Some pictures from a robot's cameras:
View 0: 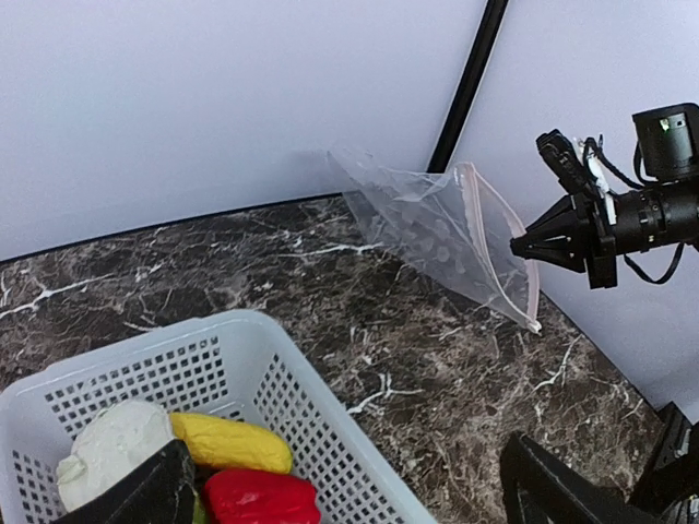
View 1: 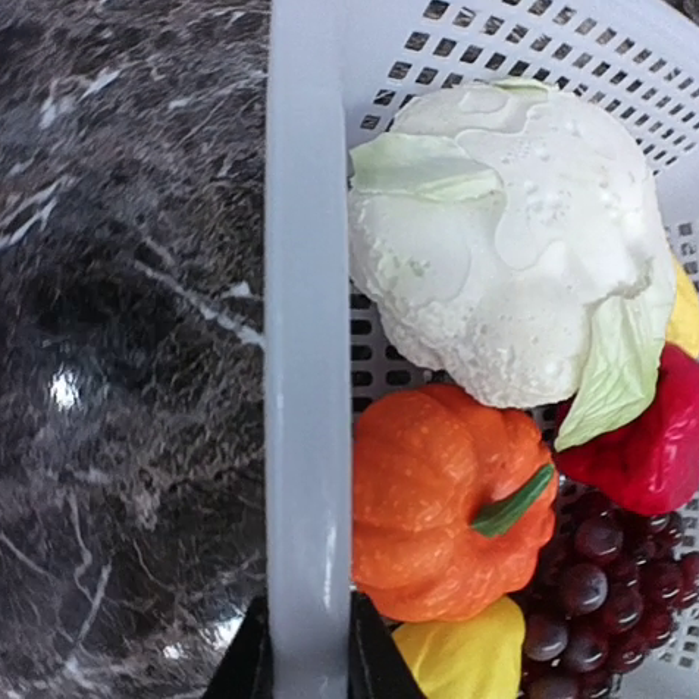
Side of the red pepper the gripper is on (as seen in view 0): right
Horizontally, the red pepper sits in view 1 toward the right.
